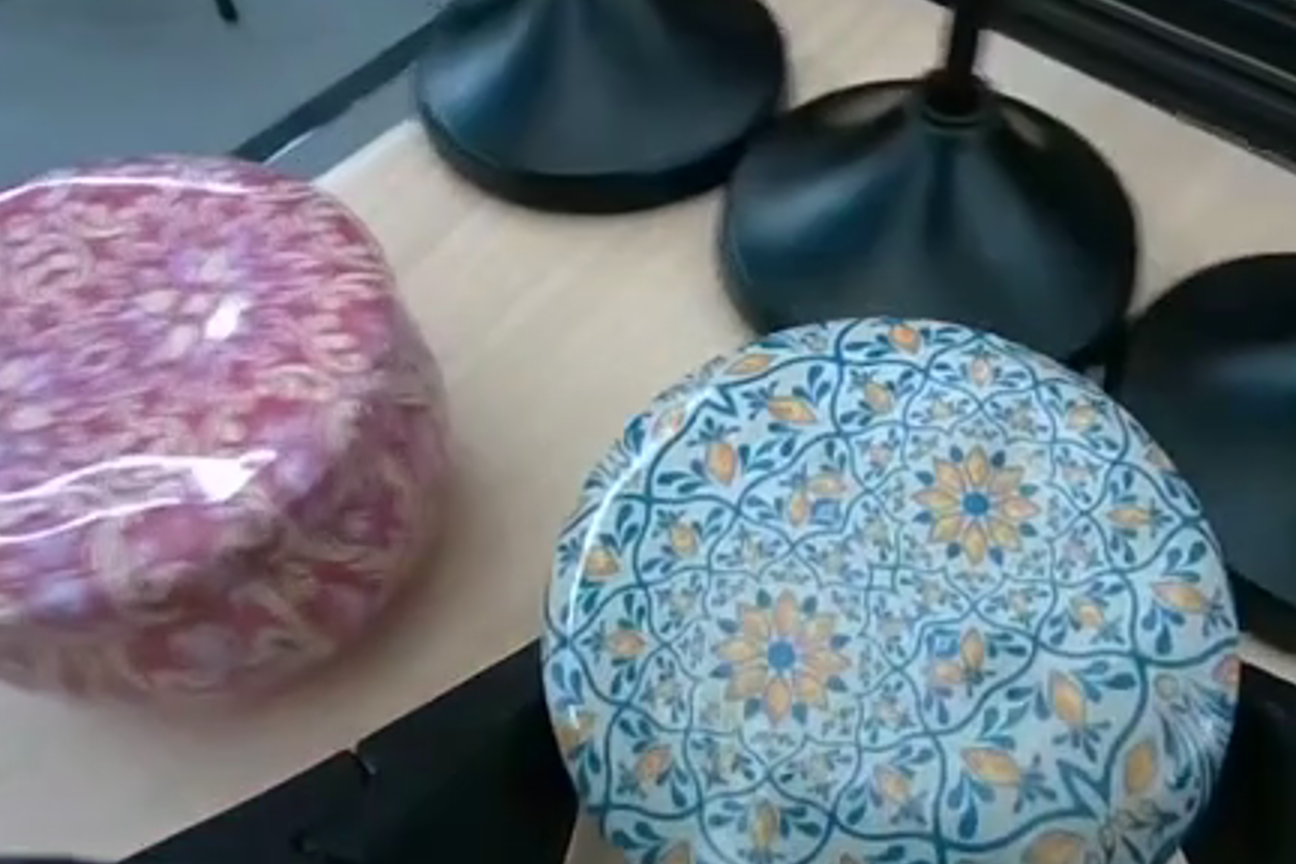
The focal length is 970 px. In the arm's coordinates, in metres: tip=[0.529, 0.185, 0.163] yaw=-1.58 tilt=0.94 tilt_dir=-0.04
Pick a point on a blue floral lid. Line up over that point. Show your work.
Blue floral lid: pixel (904, 634)
Spot straight below the gripper: (866, 677)
Gap right in the image ~ 0.000 m
Gap up in the image ~ -0.007 m (measured parallel to the ground, though from here the point appears above the landing spot)
Image right, in the arm's axes = (cos(yaw), sin(yaw)) = (cos(-1.58), sin(-1.58)) = (-0.009, -1.000)
Image up, in the arm's axes = (-sin(yaw), cos(yaw)) = (1.000, -0.009)
Move = gap right * image right + gap up * image up = 0.000 * (-0.009, -1.000) + (-0.007) * (1.000, -0.009) = (-0.007, 0.000) m
New position = tip + move = (0.529, 0.185) + (-0.007, 0.000) = (0.522, 0.185) m
Distance to move = sqrt((-0.007)**2 + 0.000**2) = 0.007 m
Lined up to begin with (within 0.02 m)? 0.007 < 0.02, so yes
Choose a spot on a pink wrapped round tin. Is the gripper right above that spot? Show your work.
Pink wrapped round tin: pixel (109, 409)
Spot straight below the gripper: (866, 677)
Gap right in the image ~ -0.079 m
Gap up in the image ~ 0.017 m
Image right, in the arm's axes = (cos(yaw), sin(yaw)) = (cos(-1.58), sin(-1.58)) = (-0.009, -1.000)
Image up, in the arm's axes = (-sin(yaw), cos(yaw)) = (1.000, -0.009)
Move = gap right * image right + gap up * image up = -0.079 * (-0.009, -1.000) + 0.017 * (1.000, -0.009) = (0.018, 0.079) m
New position = tip + move = (0.529, 0.185) + (0.018, 0.079) = (0.547, 0.264) m
Distance to move = sqrt(0.018**2 + 0.079**2) = 0.081 m
Lined up (within 0.02 m)? 0.081 >= 0.02, so no
